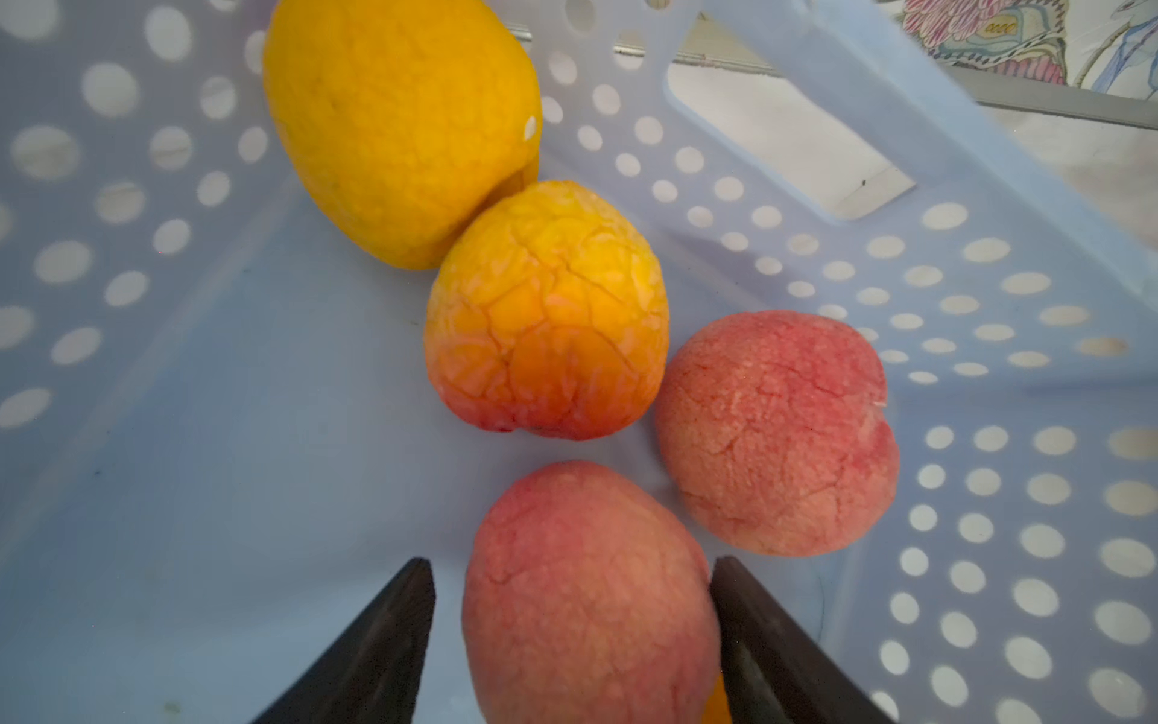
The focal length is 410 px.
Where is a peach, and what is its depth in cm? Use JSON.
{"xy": [590, 601], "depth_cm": 7.8}
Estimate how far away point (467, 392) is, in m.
0.088
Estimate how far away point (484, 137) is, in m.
0.084
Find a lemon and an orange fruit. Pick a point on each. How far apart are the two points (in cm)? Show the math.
Lemon: at (401, 126), depth ≈ 7.7 cm
Orange fruit: at (545, 312), depth ≈ 8.0 cm
Difference across the image ≈ 4.3 cm
Depth difference = 8.0 - 7.7 = 0.3 cm
Straight-line distance = √(difference across the image² + depth difference²) = √(4.3² + 0.3²) = 4.3 cm
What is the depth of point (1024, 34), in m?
0.257
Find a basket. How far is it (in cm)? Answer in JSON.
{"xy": [1003, 401], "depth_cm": 13.4}
